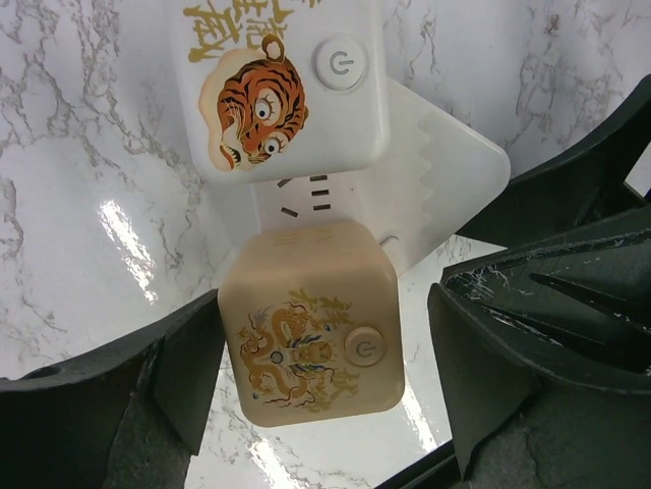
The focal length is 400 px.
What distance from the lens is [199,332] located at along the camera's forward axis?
11.6 centimetres

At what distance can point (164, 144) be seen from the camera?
0.181 m

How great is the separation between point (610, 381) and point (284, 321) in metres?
0.084

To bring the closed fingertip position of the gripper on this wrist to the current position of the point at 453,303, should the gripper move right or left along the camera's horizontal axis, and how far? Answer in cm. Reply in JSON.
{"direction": "right", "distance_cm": 3.9}

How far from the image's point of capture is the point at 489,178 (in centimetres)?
17.8

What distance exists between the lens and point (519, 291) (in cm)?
15.7

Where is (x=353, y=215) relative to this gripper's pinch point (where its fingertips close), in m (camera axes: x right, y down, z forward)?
(0.011, -0.032, 0.026)

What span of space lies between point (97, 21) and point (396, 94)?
0.417ft

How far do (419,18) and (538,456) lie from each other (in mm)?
203

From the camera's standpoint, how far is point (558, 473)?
0.222 ft

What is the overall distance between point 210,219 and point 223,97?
0.099 metres

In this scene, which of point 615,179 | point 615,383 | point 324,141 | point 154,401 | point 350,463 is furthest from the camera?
point 350,463

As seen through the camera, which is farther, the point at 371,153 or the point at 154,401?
the point at 371,153

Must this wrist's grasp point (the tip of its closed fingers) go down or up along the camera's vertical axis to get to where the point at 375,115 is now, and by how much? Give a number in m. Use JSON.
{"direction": "up", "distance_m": 0.054}

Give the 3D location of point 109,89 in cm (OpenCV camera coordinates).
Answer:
(-9.5, -6.7, 17.0)

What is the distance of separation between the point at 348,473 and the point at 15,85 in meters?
0.271

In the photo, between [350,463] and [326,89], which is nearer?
[326,89]

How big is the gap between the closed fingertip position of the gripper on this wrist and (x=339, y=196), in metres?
0.047

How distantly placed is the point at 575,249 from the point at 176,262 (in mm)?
172

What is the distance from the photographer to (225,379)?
0.216m

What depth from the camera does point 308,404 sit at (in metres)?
0.131

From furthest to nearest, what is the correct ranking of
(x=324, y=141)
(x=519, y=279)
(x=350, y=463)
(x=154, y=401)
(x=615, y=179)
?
(x=350, y=463) > (x=615, y=179) > (x=519, y=279) > (x=324, y=141) > (x=154, y=401)

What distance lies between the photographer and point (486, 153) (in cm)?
17.5

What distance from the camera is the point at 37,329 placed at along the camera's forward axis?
18.3cm

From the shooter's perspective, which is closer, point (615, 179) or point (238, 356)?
point (238, 356)

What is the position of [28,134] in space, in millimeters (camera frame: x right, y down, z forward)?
(-127, -46, 165)

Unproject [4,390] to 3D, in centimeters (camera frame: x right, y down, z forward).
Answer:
(-4.0, 1.8, 4.8)
